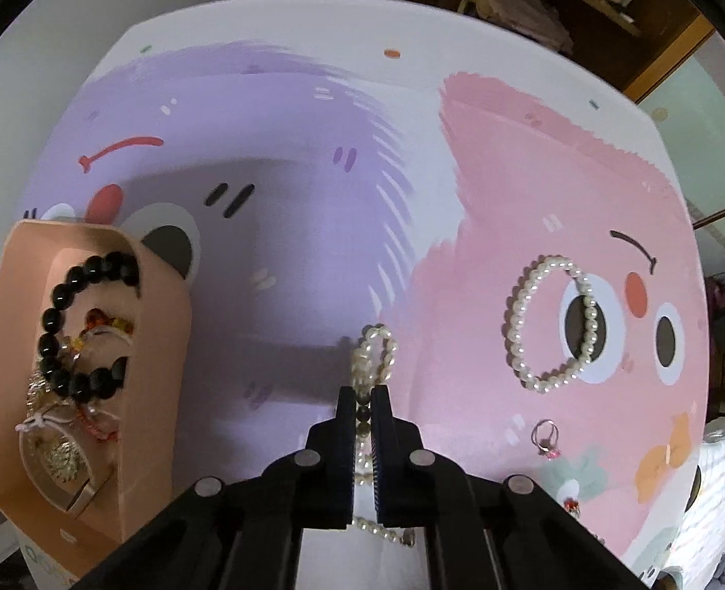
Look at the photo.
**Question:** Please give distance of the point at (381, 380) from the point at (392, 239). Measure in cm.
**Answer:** 6.8

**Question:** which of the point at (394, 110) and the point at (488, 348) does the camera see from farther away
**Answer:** point at (394, 110)

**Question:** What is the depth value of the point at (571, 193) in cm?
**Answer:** 17.9

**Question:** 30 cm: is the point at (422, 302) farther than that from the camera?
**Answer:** no

